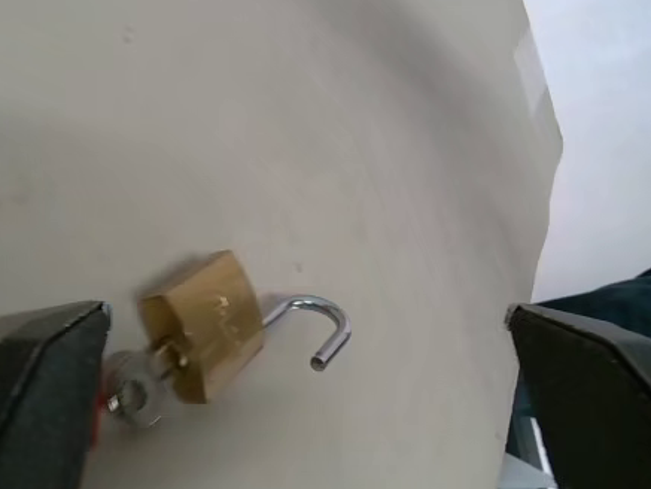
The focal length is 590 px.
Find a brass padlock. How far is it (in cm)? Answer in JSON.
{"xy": [204, 322], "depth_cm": 11.2}
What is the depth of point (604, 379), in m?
0.07
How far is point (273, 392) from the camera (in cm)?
13.5
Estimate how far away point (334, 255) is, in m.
0.17
